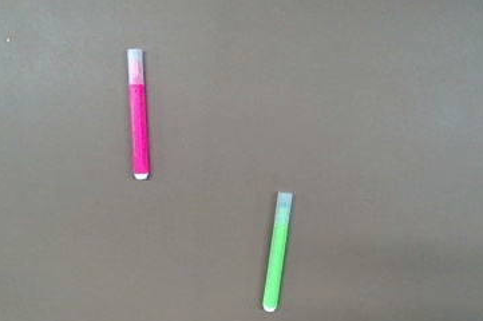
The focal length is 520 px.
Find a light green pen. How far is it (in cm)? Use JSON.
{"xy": [277, 253], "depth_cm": 55.9}
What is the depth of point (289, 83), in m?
0.534
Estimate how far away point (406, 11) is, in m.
0.518
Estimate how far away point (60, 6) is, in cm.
52.6
